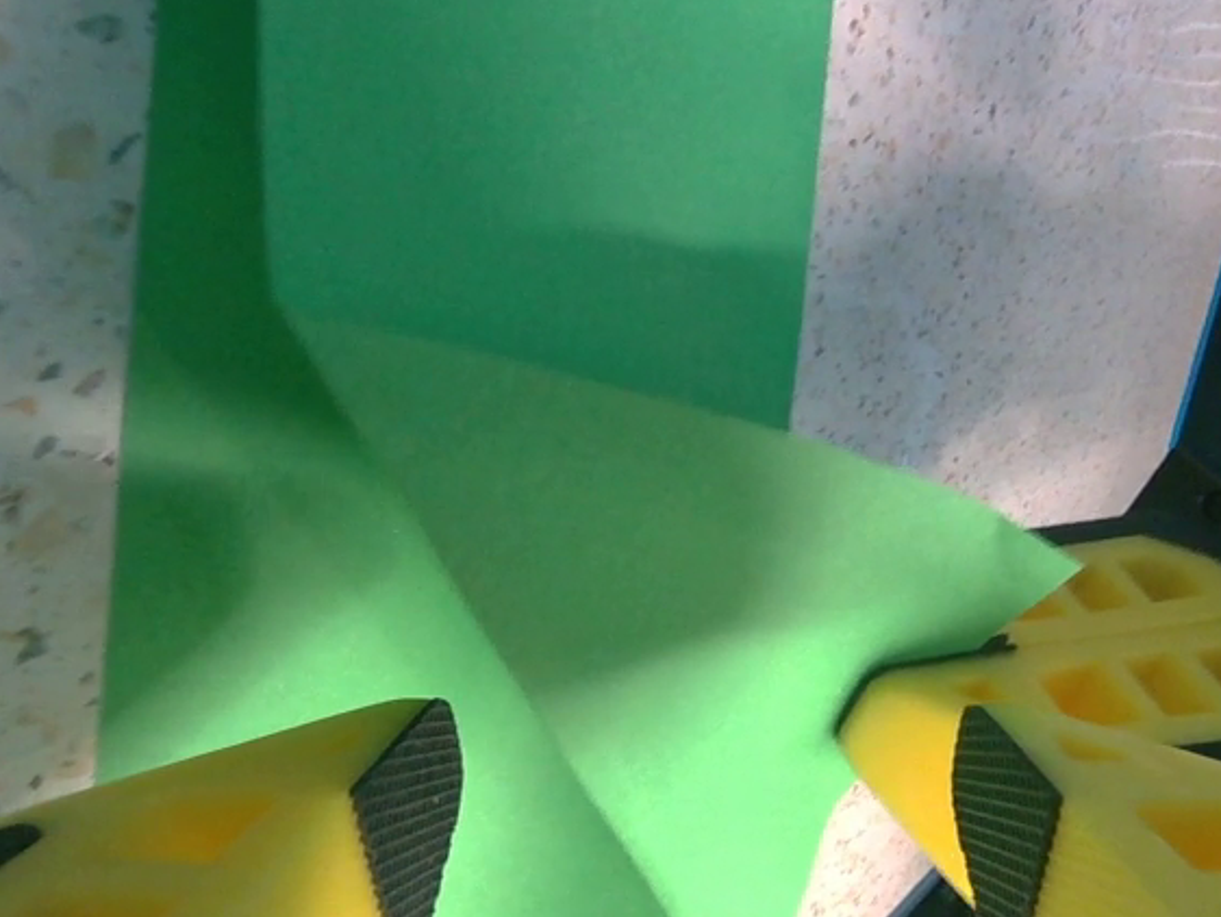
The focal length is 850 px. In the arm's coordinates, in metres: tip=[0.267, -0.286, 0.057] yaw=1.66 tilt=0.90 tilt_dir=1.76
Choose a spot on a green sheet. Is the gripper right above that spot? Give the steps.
Green sheet: at (459, 487)
Spot straight below the gripper: (456, 599)
Offset right in the picture: about -0.001 m
Offset up in the picture: about 0.020 m
Picture right, in the arm's axes = (cos(yaw), sin(yaw)) = (cos(1.66), sin(1.66)) = (-0.089, 0.996)
Picture up, in the arm's axes = (-sin(yaw), cos(yaw)) = (-0.996, -0.089)
Move = offset right * picture right + offset up * picture up = -0.001 * (-0.089, 0.996) + 0.020 * (-0.996, -0.089) = (-0.020, -0.003) m
New position = tip + move = (0.267, -0.286) + (-0.020, -0.003) = (0.247, -0.289) m
Distance to move = sqrt((-0.020)^2 + (-0.003)^2) = 0.02022 m
Lined up (within 0.02 m)? 0.02022 >= 0.02, so no
